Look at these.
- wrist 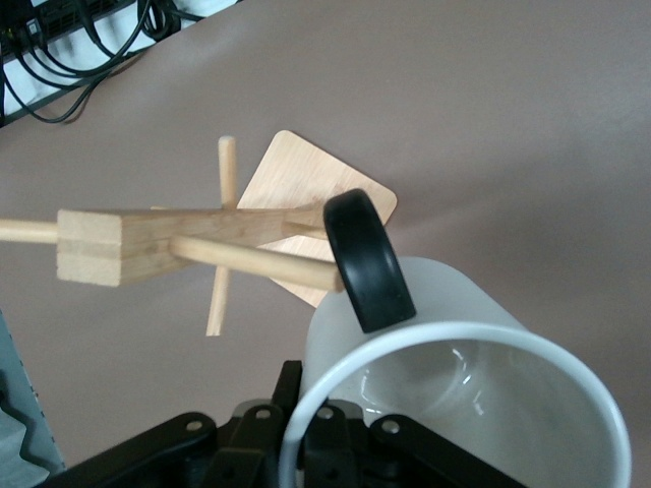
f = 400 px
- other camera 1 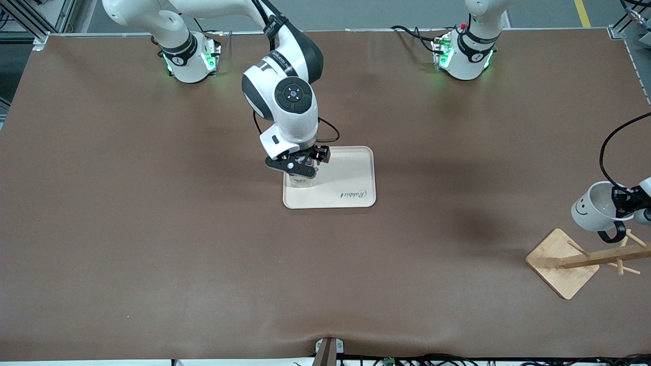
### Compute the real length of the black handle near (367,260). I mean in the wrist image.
4.0 centimeters.

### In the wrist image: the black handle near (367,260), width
1.6 centimeters.

